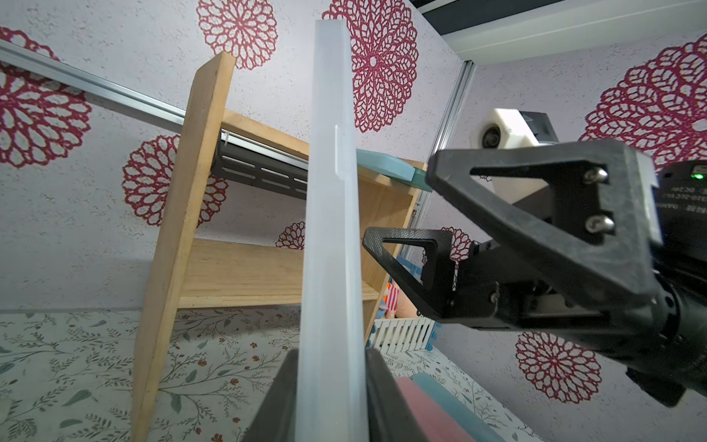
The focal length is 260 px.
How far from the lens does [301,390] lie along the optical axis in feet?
0.22

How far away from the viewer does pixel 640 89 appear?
0.66 meters

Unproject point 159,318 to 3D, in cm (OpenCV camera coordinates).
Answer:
(-23.4, 11.0, 30.1)

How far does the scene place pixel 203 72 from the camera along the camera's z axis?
322 mm

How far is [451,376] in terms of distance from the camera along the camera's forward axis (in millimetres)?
743

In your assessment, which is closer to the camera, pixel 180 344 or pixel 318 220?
pixel 318 220

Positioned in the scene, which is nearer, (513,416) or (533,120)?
(533,120)

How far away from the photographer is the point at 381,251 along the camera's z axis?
206mm

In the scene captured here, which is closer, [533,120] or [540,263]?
[540,263]

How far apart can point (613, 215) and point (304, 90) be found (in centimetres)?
66.8

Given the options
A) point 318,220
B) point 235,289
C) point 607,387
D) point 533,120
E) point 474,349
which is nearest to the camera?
point 318,220

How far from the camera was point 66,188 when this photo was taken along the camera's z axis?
0.46 metres

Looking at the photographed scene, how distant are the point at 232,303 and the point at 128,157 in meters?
0.40

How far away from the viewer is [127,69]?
45.6 centimetres

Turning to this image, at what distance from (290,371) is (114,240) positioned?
0.66m

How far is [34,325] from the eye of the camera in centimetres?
41.3

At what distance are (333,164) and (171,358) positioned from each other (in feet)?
1.80

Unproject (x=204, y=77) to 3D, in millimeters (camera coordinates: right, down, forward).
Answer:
(-185, -167, 308)

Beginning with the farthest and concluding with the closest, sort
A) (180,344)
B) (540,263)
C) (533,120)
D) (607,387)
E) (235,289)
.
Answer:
(607,387)
(180,344)
(235,289)
(533,120)
(540,263)

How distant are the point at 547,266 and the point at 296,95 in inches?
26.00

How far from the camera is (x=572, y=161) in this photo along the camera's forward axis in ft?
0.37

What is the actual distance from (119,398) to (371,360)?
1.638 feet

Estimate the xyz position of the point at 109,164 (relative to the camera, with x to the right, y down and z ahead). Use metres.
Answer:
(-0.487, -0.106, 0.487)
